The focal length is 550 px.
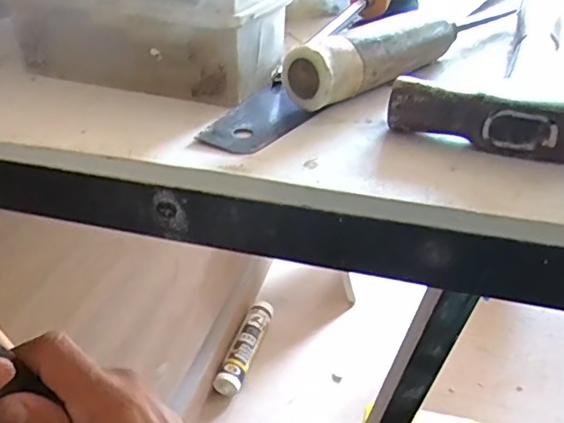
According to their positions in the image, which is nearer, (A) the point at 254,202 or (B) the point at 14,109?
(A) the point at 254,202

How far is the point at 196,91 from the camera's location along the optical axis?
24.4cm

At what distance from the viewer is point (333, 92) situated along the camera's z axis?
0.223 metres

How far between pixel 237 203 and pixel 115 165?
4.8cm

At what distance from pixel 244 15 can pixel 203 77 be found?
0.107 ft

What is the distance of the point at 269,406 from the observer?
101.7cm

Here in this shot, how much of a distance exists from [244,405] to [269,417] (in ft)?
0.163

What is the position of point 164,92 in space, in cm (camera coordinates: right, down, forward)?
(-5.4, -5.5, 25.2)

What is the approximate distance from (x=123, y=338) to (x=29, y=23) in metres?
0.461

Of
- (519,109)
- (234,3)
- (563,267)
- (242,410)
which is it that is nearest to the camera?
(563,267)

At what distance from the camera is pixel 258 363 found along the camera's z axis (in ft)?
3.483

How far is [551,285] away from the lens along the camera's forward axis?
0.573ft

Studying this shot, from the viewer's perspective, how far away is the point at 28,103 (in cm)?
24.2

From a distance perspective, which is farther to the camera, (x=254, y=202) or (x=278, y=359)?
(x=278, y=359)

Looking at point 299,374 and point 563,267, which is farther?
point 299,374

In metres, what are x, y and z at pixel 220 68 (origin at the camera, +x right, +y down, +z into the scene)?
(-0.026, -0.061, 0.234)

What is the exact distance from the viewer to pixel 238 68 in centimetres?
23.5

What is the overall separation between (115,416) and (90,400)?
15 millimetres

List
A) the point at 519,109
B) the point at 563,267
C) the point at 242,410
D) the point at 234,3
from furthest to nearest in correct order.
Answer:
the point at 242,410 → the point at 234,3 → the point at 519,109 → the point at 563,267

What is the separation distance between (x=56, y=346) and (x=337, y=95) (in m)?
0.192

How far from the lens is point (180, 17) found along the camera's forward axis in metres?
0.227

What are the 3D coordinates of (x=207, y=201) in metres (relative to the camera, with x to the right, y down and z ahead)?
(-0.027, -0.004, 0.198)

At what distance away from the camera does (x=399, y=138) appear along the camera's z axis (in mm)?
217
